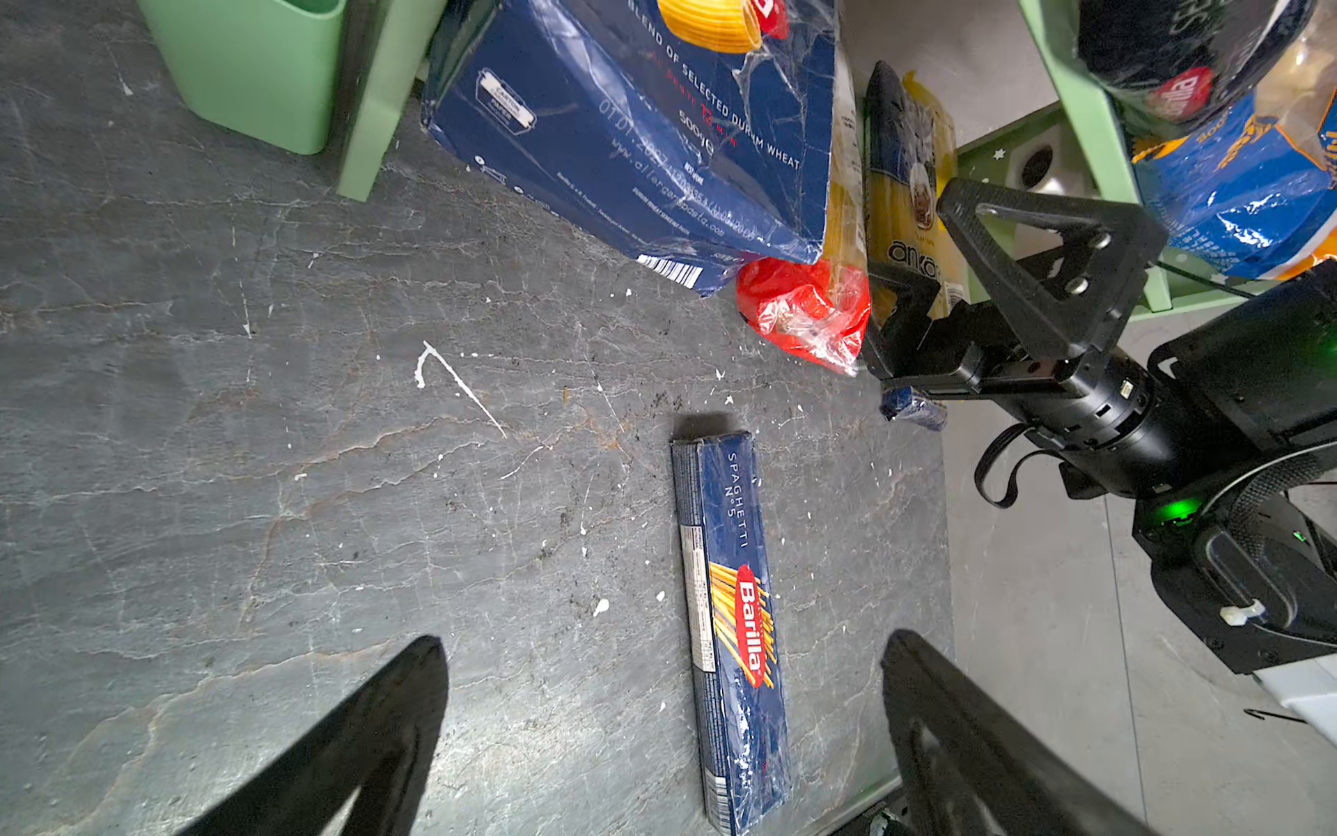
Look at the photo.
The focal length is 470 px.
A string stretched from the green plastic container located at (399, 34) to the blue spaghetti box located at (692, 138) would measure 0.106m.
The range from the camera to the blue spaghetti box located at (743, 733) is 0.341m.
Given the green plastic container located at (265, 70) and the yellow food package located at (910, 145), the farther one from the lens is the yellow food package.
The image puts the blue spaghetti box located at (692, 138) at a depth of 0.147m.
